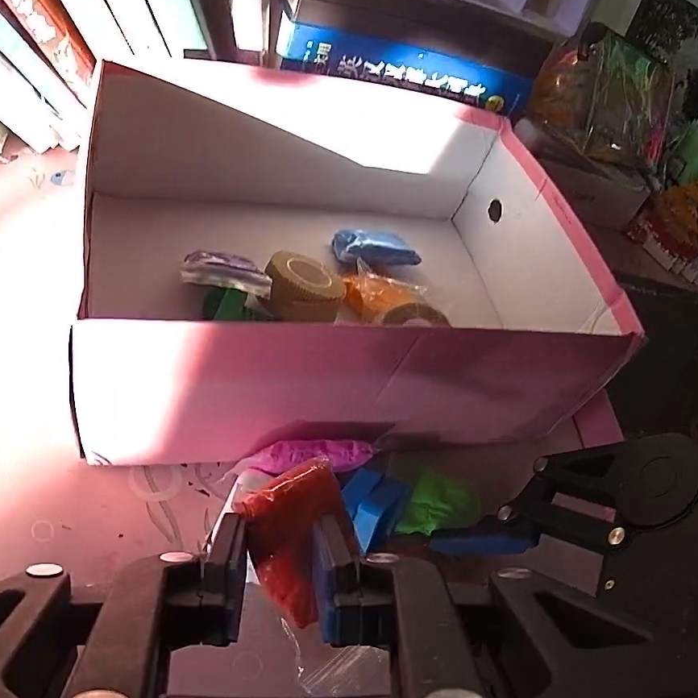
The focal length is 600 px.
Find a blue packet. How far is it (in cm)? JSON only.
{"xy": [355, 245], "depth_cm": 37.7}
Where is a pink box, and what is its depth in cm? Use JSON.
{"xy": [202, 154], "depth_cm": 37.4}
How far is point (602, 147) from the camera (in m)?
0.480
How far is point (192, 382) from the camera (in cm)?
23.6
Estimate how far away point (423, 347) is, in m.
0.244
